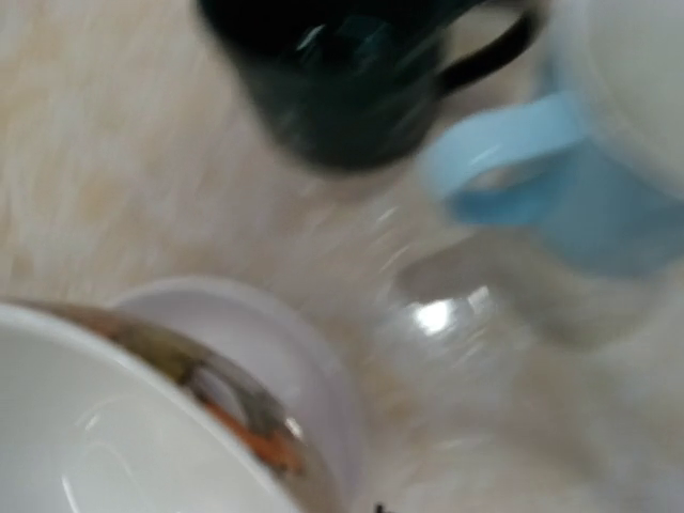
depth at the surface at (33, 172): 25.1 cm
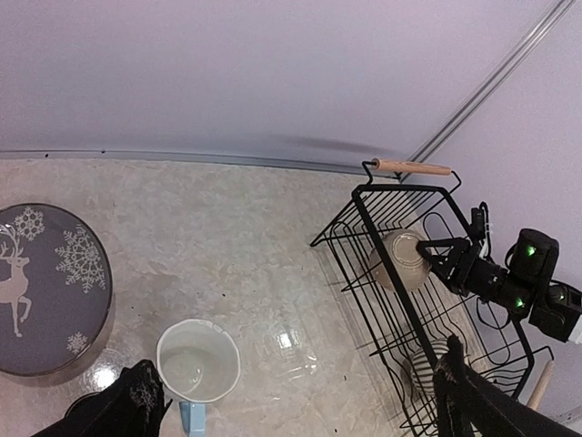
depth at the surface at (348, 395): 43.7 cm
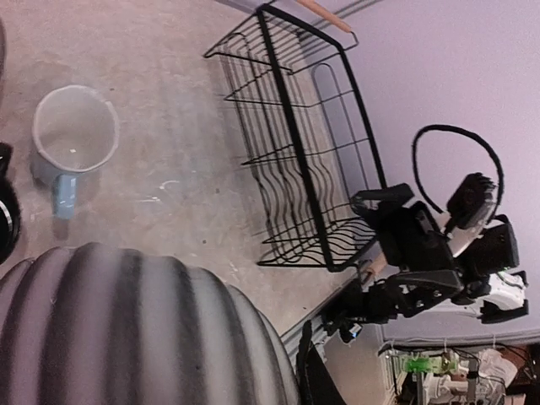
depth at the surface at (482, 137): 59.4 cm
